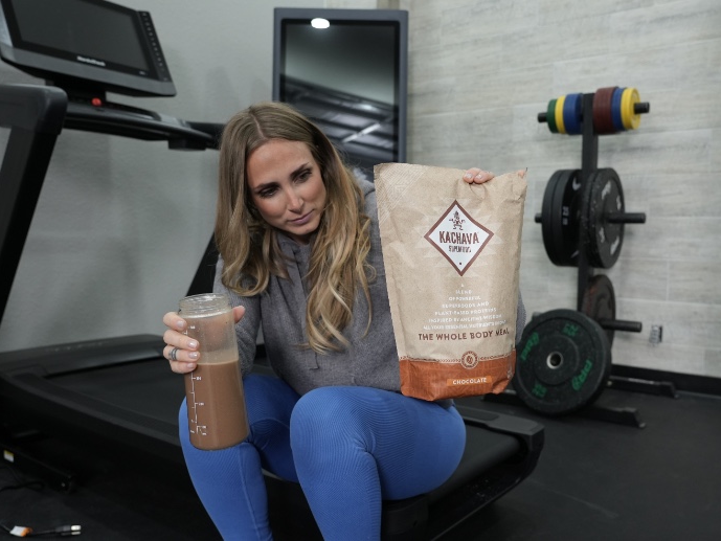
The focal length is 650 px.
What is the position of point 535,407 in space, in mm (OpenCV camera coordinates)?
(661, 518, 2437)

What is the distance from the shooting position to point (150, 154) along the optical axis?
3.02m

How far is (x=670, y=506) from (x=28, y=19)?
237 centimetres

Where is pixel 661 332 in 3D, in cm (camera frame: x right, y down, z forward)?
(135, 28, 285)

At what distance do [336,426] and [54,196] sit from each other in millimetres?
2086

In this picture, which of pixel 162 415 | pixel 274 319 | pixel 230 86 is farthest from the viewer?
pixel 230 86

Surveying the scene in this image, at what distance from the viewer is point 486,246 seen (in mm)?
1062

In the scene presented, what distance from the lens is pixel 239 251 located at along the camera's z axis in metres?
1.23

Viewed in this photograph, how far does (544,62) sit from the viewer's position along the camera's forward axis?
3.08 metres

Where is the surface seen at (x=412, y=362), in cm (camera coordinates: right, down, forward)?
(9, 15, 108)

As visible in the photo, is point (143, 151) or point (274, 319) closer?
point (274, 319)

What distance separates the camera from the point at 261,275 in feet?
4.09

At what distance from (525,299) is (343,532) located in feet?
7.65

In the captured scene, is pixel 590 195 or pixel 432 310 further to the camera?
pixel 590 195

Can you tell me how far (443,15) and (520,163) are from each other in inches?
35.6

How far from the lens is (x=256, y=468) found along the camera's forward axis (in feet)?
3.86

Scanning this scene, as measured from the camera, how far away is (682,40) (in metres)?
2.73

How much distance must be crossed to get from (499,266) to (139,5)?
244 centimetres

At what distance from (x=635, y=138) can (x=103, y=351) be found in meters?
2.38

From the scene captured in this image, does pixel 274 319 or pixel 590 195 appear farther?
pixel 590 195

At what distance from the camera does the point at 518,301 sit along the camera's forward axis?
116cm

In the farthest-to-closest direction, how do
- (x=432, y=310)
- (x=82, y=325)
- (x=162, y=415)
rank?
(x=82, y=325) > (x=162, y=415) > (x=432, y=310)

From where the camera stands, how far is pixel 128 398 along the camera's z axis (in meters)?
2.00
